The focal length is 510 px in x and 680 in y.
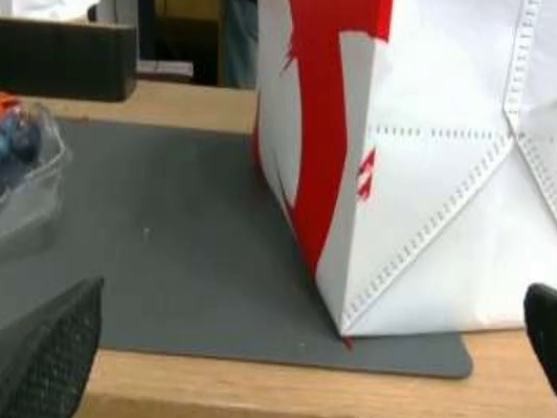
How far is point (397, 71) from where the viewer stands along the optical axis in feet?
0.897

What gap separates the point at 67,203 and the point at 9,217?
58mm

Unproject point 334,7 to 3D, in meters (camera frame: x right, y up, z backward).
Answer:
(0.031, 0.084, -0.295)

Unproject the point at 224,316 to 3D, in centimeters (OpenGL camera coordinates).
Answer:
(-3.4, -5.2, -32.1)

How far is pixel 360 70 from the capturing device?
0.910ft

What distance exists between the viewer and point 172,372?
275 millimetres

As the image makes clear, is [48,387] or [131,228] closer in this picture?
[48,387]

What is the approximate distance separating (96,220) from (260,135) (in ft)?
0.499

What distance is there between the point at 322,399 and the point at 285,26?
0.187m

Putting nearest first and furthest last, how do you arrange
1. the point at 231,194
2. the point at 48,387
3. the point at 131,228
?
the point at 48,387 → the point at 131,228 → the point at 231,194

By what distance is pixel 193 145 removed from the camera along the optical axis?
60.4 centimetres

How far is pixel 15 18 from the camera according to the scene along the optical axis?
70.0cm

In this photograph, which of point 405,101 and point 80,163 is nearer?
point 405,101

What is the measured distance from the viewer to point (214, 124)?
699mm

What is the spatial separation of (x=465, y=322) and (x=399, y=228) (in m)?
0.077

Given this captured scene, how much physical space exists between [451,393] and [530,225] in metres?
0.102

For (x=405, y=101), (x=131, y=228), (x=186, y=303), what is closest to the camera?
(x=405, y=101)

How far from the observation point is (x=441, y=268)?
0.315m

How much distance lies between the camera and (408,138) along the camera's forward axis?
28.5 cm

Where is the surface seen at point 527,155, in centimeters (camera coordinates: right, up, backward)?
(15.0, 2.4, -31.2)

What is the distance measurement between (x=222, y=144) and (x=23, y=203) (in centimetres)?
26.8

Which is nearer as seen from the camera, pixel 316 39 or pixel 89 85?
pixel 316 39

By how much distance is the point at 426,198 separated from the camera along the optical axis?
0.299m
